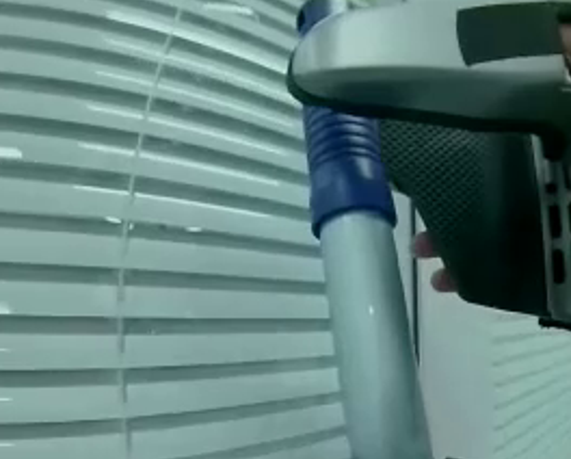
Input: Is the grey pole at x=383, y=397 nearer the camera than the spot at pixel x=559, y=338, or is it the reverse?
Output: The nearer one is the grey pole at x=383, y=397.
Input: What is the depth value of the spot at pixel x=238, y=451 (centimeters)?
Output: Close to 15.3 cm.
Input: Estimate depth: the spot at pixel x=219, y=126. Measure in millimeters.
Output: The depth is 197 mm.
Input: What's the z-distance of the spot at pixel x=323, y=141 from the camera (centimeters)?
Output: Estimated at 11.2 cm.
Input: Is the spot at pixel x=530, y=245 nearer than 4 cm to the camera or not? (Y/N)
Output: N.
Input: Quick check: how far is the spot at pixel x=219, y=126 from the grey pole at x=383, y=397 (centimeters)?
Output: Looks like 17.0 cm.
